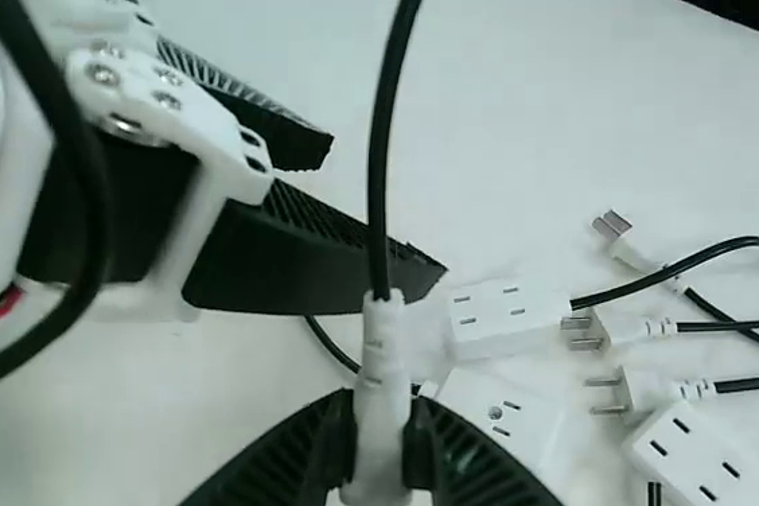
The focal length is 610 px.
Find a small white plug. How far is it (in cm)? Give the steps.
Pixel: (603, 330)
Edges: (561, 329), (676, 329)
Apparent span = 676 - 561 = 115 px
Real span ≈ 5.1 cm
Depth = focal length × real span / apparent span = 610 × 5.1 / 115 = 27.1 cm
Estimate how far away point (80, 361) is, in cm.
27.5
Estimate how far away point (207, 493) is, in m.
0.10
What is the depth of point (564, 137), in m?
0.35
